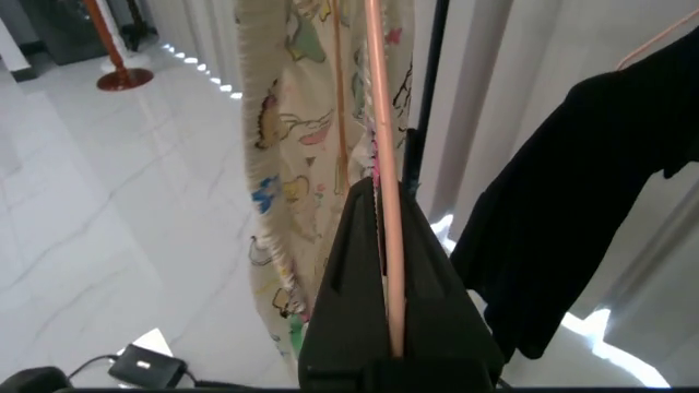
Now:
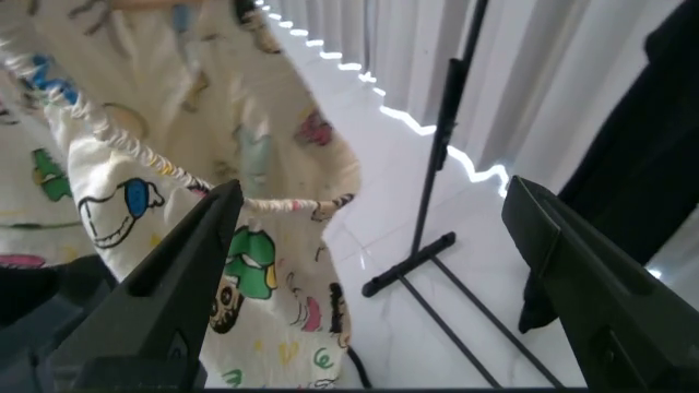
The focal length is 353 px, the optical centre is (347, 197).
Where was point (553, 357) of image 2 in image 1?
out of view
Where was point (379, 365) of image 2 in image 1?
out of view
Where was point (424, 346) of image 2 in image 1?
out of view
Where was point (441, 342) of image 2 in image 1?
out of view
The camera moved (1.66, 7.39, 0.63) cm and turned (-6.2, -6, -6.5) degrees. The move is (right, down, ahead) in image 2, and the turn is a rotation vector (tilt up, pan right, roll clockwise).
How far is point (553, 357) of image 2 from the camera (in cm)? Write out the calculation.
In image 1: out of view, so can't triangulate
Depth by eye ≈ 103.6 cm
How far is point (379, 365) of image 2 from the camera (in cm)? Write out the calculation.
In image 1: out of view, so can't triangulate
Depth by eye ≈ 103.1 cm
